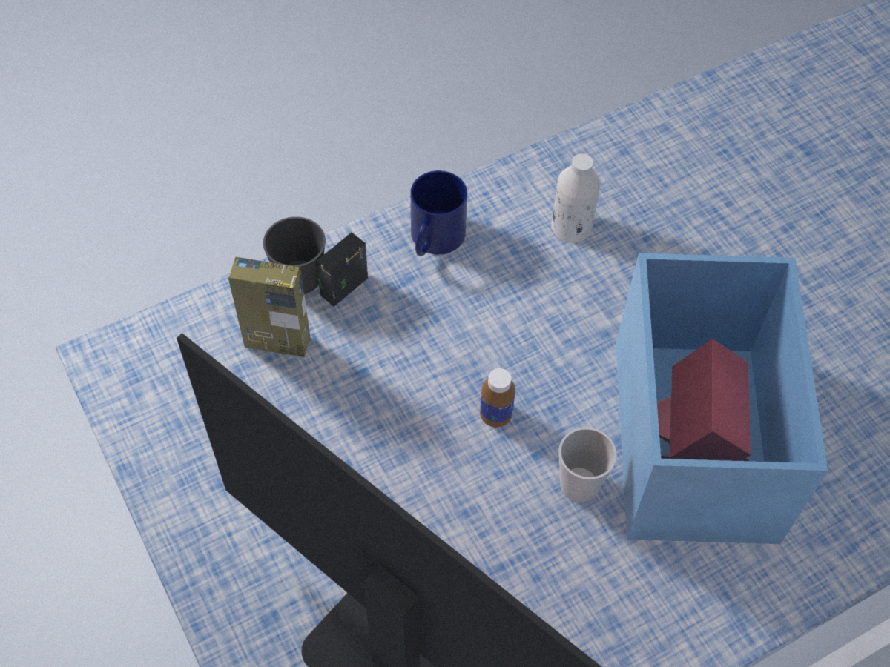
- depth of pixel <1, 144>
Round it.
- 3.2 m.
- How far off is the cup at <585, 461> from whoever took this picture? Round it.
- 1.6 m.
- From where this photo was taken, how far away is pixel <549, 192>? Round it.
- 1.9 m.
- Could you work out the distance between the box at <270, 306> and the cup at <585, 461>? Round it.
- 0.5 m.
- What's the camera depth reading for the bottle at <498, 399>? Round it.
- 1.6 m.
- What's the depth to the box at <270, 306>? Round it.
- 1.6 m.
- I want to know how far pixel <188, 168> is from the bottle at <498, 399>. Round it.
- 1.7 m.
